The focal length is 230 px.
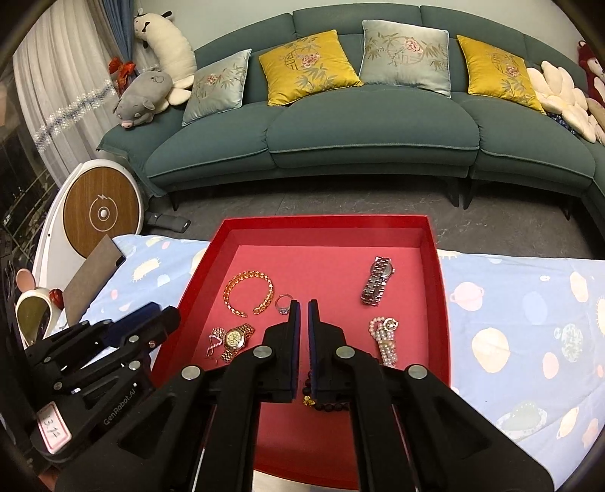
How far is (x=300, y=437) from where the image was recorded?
0.477ft

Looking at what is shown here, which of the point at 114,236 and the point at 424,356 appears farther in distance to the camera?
the point at 114,236

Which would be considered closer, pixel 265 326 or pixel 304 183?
pixel 265 326

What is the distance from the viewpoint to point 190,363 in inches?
8.19

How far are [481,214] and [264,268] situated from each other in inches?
35.18

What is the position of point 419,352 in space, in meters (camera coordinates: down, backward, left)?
(0.096, -0.173, -0.105)

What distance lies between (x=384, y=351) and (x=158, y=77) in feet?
5.015

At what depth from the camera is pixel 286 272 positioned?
0.268 m

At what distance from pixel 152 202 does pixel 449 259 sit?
5.525 ft

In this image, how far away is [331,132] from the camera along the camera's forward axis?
0.651 metres

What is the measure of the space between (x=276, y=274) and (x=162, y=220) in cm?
111.9

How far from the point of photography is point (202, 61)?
1.096 m

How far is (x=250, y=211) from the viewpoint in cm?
104.3

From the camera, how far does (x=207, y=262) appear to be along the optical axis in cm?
24.9

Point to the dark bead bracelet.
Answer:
(329, 407)

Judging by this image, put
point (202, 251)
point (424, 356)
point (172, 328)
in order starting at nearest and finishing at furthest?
point (172, 328)
point (424, 356)
point (202, 251)

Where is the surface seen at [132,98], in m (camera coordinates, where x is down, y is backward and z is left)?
(-0.743, -0.756, 0.861)

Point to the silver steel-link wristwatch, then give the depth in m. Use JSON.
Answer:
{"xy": [377, 280], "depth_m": 0.217}

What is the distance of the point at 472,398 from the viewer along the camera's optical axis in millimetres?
128
